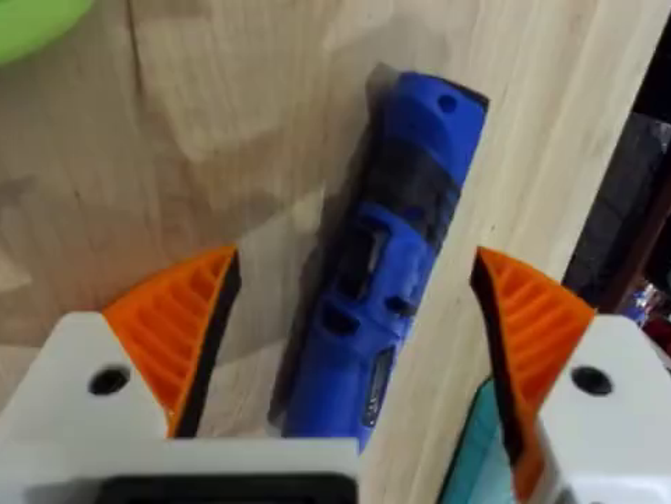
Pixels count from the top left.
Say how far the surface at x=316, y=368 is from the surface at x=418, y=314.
13.1cm
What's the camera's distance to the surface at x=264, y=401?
27.9cm
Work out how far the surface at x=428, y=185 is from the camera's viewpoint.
20.1cm
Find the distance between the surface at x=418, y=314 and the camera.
34.2cm
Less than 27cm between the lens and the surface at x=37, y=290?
yes
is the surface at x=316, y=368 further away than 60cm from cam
no
